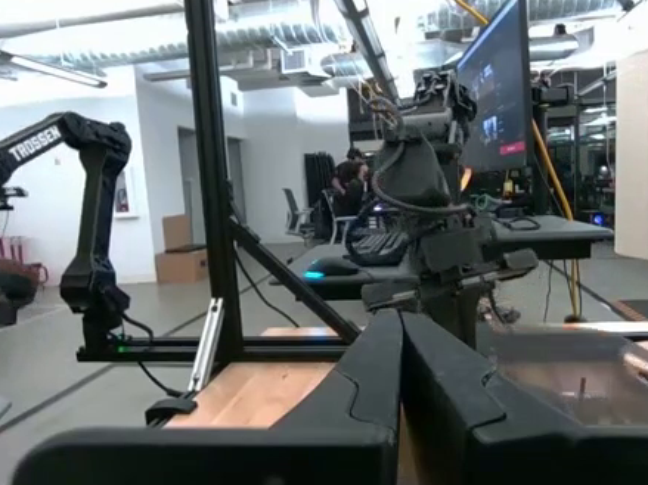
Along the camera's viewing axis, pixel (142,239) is 5608 mm out.
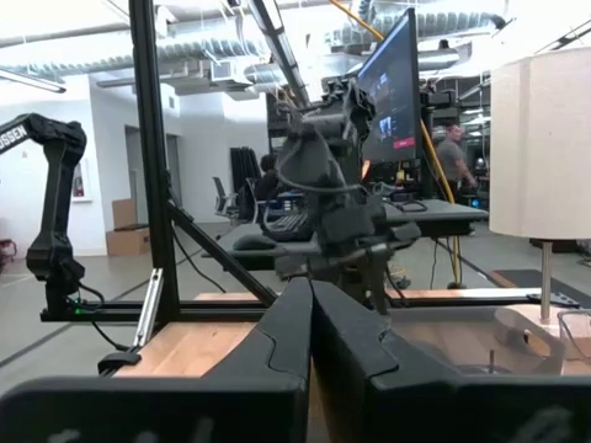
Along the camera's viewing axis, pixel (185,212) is 770 mm out.
